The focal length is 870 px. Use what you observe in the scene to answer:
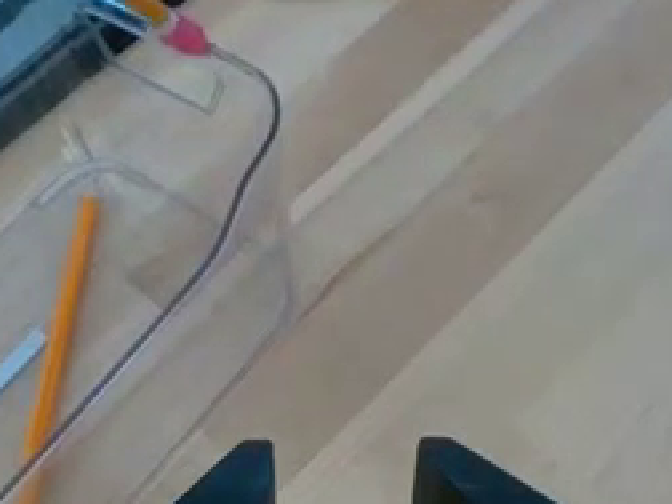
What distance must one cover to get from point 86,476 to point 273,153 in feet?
0.576

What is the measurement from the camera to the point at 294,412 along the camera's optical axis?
0.343 meters

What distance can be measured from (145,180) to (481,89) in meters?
0.166

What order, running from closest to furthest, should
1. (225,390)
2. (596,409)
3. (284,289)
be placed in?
1. (596,409)
2. (225,390)
3. (284,289)

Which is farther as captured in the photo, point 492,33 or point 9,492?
point 492,33

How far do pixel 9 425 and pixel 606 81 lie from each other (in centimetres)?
31.0

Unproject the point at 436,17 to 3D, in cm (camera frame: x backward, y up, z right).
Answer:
(-45.7, 11.8, 4.9)

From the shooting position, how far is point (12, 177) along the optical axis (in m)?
0.435

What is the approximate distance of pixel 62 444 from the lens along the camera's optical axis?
0.347 metres

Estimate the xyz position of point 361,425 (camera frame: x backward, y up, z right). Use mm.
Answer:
(-336, -68, 10)

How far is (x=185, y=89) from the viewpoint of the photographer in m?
0.452

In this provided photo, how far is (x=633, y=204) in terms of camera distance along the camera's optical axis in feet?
1.242

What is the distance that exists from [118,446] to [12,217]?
143 millimetres

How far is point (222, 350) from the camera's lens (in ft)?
1.190

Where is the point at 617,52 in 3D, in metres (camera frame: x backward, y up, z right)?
(-0.427, 0.092, 0.130)

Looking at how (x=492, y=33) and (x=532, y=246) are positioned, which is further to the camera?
(x=492, y=33)

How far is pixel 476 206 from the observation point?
38.8 centimetres

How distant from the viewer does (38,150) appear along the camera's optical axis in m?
0.443

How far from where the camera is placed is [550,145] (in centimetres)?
40.1

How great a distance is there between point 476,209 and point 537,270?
0.040 m

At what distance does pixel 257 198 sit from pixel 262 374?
92 millimetres

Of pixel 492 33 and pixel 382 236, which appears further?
pixel 492 33

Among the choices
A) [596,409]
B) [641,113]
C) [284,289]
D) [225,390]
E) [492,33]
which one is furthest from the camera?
[492,33]
